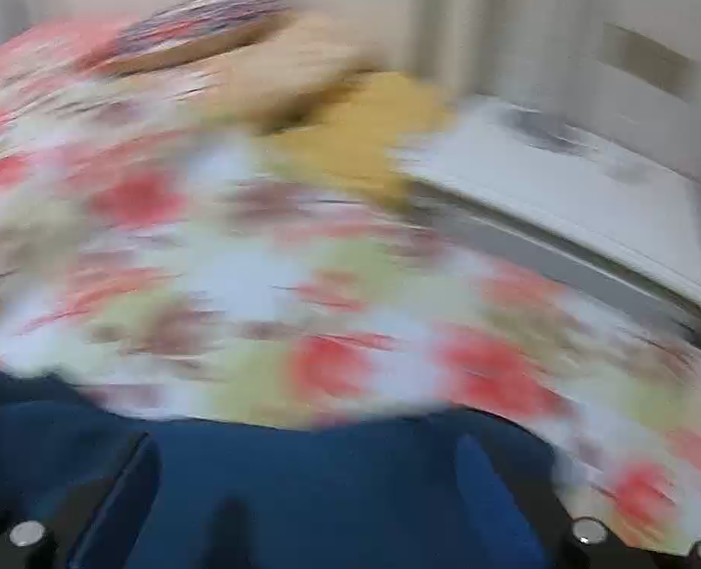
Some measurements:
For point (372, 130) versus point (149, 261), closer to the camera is point (149, 261).
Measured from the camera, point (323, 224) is 0.35 m away.
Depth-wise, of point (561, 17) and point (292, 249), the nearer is point (292, 249).
